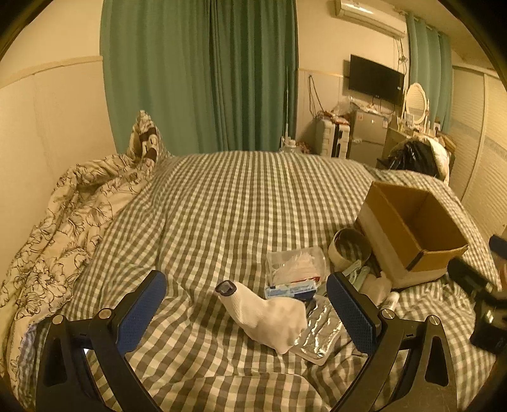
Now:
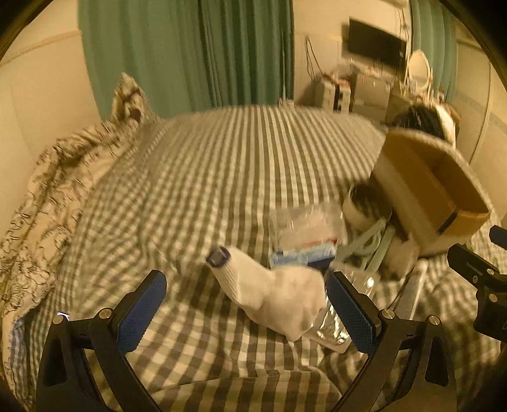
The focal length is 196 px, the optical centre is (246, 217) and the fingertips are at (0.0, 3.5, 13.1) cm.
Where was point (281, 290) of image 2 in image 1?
[273, 314]
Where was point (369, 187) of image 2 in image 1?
[354, 231]
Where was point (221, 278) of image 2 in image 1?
[227, 303]
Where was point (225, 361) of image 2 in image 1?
[228, 365]
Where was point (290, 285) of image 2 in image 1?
[279, 311]
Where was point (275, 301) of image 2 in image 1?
[267, 322]
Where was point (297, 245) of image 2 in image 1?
[287, 282]
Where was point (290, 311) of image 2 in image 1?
[278, 330]
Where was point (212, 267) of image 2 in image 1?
[220, 295]
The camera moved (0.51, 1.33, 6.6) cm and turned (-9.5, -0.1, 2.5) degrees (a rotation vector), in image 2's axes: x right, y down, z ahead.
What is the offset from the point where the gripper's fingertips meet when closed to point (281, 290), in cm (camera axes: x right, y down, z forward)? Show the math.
Match in image 1: (273, 314)
Lens distortion: too large to triangulate
Estimated depth ≈ 16.7 cm
Right of the camera ≈ 3.2 cm
Down from the camera ≈ 6.7 cm
From the fingertips = (right, down, depth) − fingertips = (3.2, 6.7, 16.7) − (0.0, 3.5, 13.1) = (3.2, 3.2, 3.6) cm
Between the fingers? no
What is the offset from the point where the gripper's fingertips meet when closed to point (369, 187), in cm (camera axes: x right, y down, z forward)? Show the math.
Match in image 1: (354, 231)
Lens distortion: too large to triangulate
Estimated depth ≈ 27.9 cm
Right of the camera ≈ 20.8 cm
Down from the camera ≈ -5.0 cm
From the fingertips = (right, down, depth) − fingertips = (20.8, -5.0, 27.9) − (0.0, 3.5, 13.1) = (20.8, -8.5, 14.8) cm
Between the fingers? no
